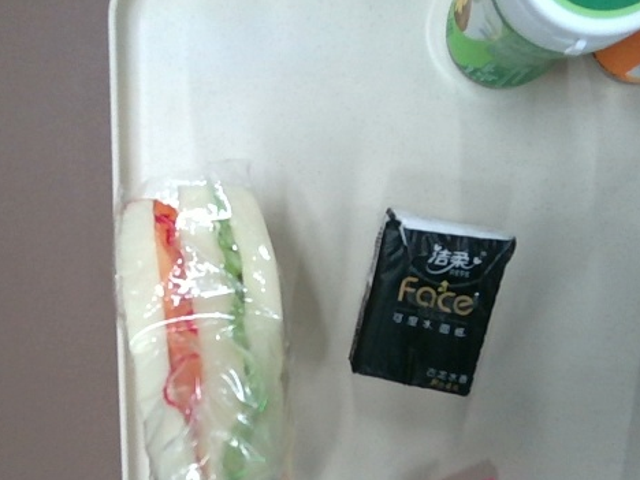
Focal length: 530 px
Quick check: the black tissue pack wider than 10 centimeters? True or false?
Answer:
False
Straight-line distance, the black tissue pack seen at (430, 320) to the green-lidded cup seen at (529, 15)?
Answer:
11.6 centimeters
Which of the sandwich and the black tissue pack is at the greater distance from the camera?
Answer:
The black tissue pack
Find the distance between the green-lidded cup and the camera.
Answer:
15.2 centimeters
